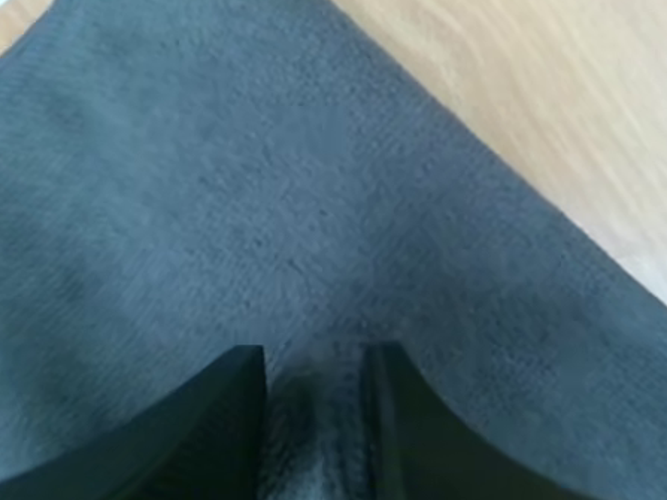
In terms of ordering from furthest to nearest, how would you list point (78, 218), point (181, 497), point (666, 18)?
point (78, 218) > point (666, 18) > point (181, 497)

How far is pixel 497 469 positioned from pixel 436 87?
103 millimetres

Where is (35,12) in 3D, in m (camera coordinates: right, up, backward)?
(-0.086, 0.069, -0.171)

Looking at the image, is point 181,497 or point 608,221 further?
point 608,221

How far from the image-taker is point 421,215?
13.6 centimetres

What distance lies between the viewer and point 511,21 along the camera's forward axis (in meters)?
0.141

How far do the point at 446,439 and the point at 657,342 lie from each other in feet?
0.249

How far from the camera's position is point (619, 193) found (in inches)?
5.43

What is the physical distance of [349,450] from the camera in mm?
139

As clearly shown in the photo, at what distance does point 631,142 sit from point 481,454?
0.321ft

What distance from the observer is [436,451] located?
0.075 metres

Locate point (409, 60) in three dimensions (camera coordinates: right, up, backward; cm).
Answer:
(2.0, 4.9, -14.7)

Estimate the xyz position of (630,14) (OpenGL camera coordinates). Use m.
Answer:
(0.073, 0.058, -0.134)

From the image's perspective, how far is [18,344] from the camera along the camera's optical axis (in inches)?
6.22

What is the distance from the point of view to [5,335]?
0.158 metres

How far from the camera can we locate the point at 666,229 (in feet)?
0.446

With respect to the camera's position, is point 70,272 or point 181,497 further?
point 70,272

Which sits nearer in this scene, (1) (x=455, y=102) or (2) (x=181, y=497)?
(2) (x=181, y=497)

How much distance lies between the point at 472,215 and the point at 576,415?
0.171ft

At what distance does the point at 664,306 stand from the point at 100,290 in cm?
14.0

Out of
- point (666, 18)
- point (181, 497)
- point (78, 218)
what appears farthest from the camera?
point (78, 218)

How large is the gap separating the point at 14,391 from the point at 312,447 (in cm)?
8.0

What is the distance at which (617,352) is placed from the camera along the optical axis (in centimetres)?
12.9
